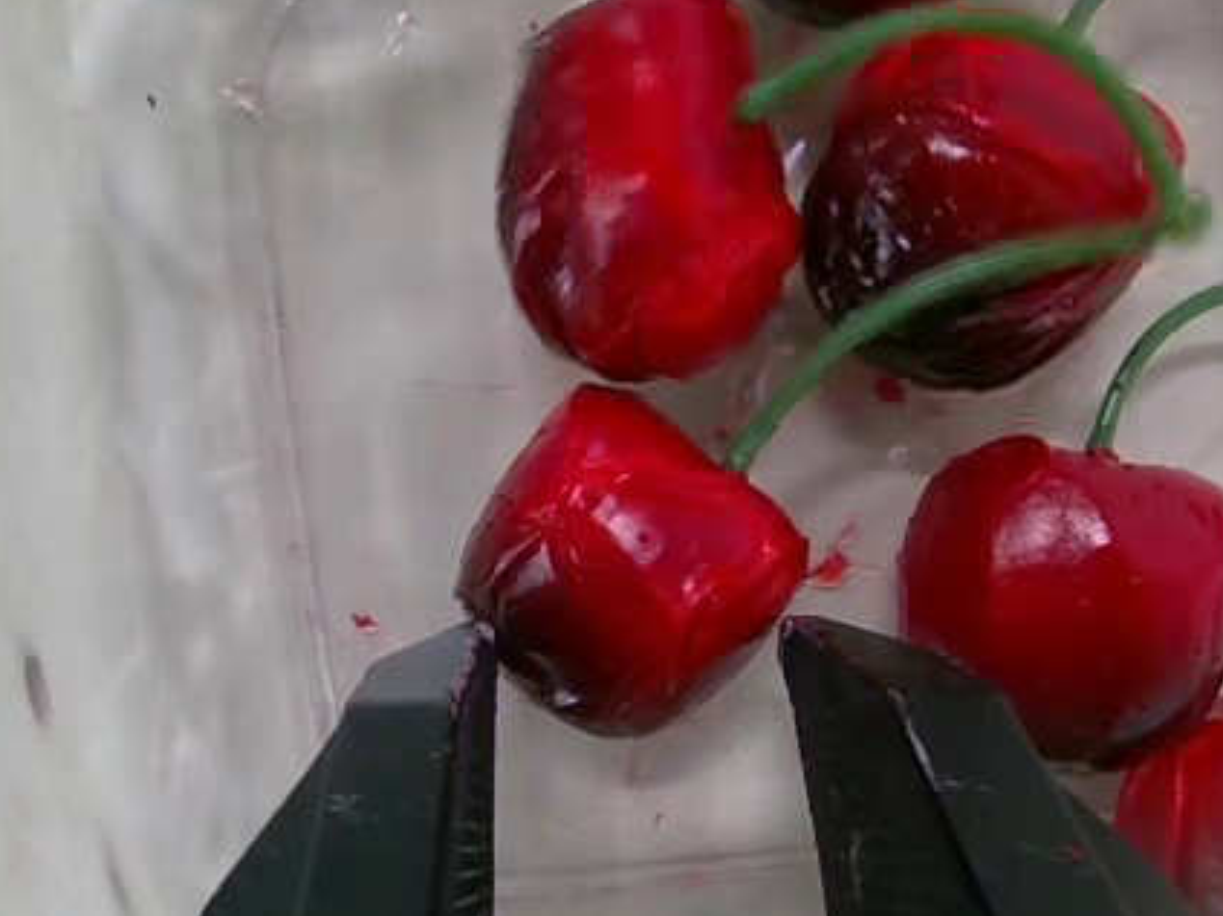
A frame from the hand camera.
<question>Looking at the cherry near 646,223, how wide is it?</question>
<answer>0.023 meters.</answer>
